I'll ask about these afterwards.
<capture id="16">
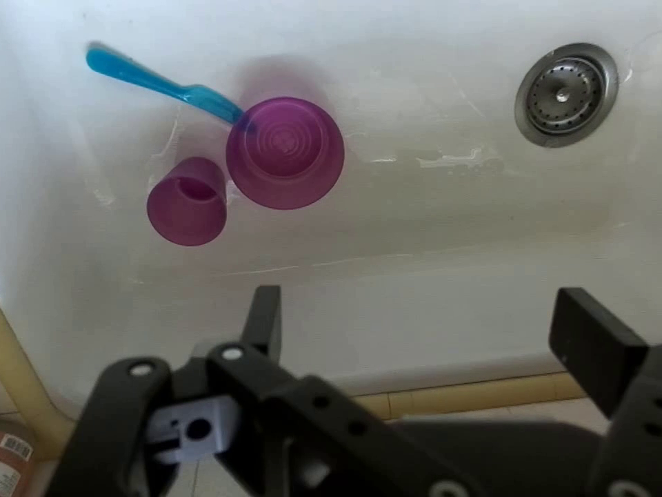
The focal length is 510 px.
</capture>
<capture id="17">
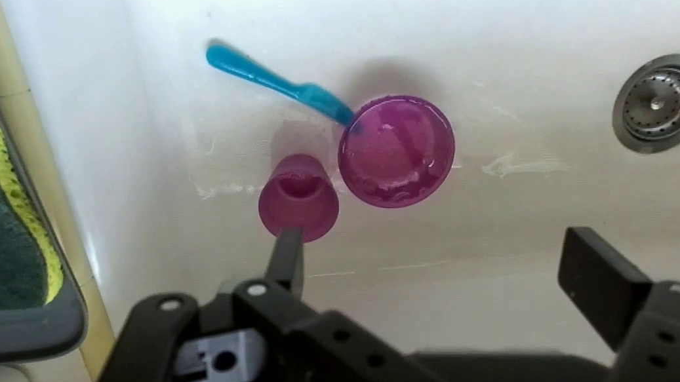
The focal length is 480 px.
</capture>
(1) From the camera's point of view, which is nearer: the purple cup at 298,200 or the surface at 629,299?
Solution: surface at 629,299
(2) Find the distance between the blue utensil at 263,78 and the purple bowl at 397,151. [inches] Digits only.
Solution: 6.3
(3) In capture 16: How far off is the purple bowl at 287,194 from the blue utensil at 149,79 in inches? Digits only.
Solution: 7.0
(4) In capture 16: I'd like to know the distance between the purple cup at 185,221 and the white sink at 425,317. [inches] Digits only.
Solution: 11.4
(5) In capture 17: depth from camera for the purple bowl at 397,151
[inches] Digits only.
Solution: 20.5
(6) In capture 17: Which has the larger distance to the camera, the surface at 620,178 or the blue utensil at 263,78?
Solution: surface at 620,178
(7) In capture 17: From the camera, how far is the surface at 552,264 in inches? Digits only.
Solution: 23.0
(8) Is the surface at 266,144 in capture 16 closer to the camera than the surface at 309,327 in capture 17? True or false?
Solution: False
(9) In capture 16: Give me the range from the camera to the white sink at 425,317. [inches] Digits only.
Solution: 23.0
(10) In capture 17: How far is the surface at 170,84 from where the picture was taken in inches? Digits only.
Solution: 18.6
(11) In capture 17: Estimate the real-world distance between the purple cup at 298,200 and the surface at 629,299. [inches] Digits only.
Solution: 16.1
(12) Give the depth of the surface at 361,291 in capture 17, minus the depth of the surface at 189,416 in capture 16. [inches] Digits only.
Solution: 18.1
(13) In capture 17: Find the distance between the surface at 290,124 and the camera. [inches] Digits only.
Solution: 19.9
